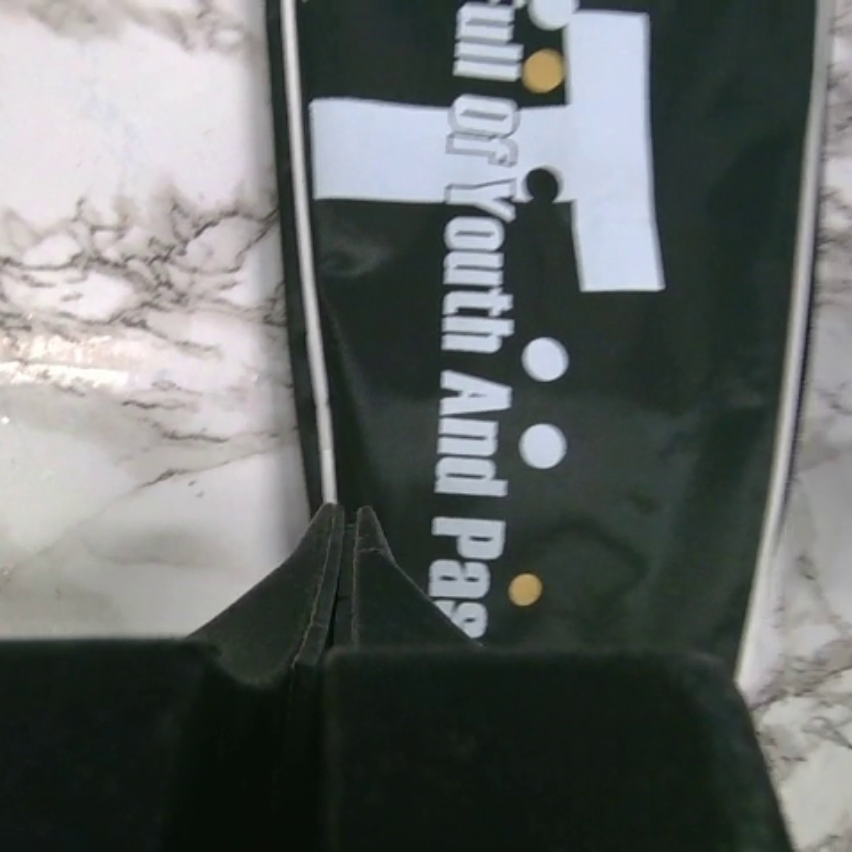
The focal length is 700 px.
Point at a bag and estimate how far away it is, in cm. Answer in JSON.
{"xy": [547, 199], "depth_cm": 19.9}
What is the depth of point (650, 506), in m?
0.199
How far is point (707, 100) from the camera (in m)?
0.209
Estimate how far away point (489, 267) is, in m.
0.193
